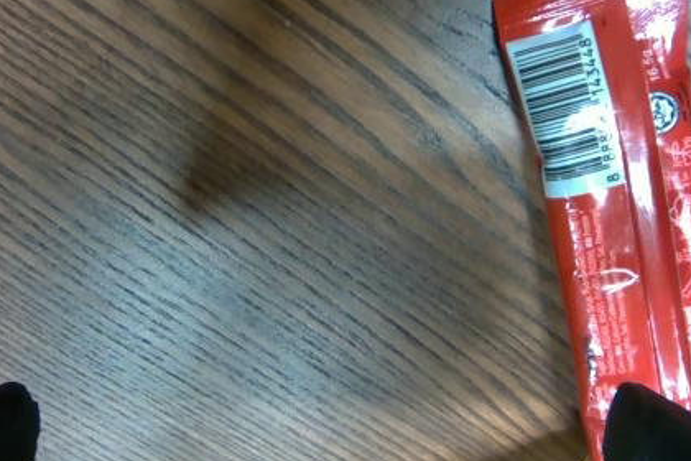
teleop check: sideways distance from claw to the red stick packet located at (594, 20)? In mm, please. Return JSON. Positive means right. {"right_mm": 55}
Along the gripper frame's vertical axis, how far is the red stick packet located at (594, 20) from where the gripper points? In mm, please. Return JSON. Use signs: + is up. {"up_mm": 63}
